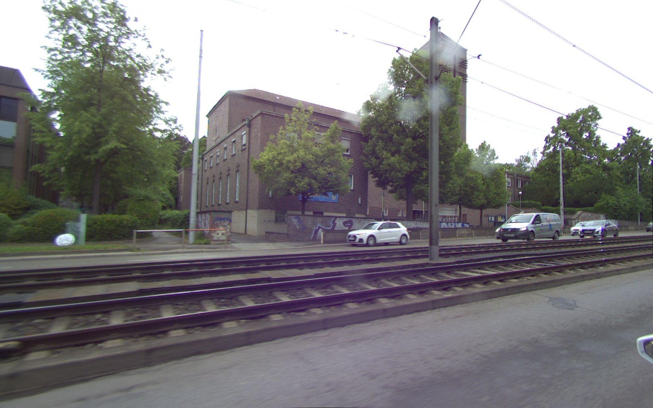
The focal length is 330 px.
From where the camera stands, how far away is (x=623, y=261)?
9.82 metres

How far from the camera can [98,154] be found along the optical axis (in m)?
20.0

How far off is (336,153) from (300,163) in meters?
2.91

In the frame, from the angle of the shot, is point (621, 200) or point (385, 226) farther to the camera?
point (621, 200)

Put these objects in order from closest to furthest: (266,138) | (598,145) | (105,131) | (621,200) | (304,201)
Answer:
(105,131)
(266,138)
(304,201)
(621,200)
(598,145)

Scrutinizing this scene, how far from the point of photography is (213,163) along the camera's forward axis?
38.5 meters

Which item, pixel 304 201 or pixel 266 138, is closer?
pixel 266 138

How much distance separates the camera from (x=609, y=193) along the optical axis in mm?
51327

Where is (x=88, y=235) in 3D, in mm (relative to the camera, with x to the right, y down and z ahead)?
(-13099, 1533, 18252)

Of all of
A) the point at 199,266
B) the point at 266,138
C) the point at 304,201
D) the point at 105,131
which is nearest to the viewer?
the point at 199,266

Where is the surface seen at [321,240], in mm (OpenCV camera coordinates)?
(-473, 2031, 20585)

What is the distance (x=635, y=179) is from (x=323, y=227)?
6298cm

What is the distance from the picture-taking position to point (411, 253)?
11233mm

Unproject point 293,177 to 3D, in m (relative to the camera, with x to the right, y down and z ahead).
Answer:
(-2.27, -1.82, 21.60)

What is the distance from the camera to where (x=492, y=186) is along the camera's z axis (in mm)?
44565

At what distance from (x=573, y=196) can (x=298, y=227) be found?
50.9 meters

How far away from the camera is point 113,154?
804 inches

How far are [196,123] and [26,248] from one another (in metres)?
9.53

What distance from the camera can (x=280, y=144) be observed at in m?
22.7

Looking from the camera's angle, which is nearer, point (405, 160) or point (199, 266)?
point (199, 266)

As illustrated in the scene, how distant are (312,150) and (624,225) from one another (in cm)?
5076

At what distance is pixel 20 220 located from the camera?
17.6m

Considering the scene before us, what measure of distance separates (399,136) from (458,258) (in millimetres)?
19004
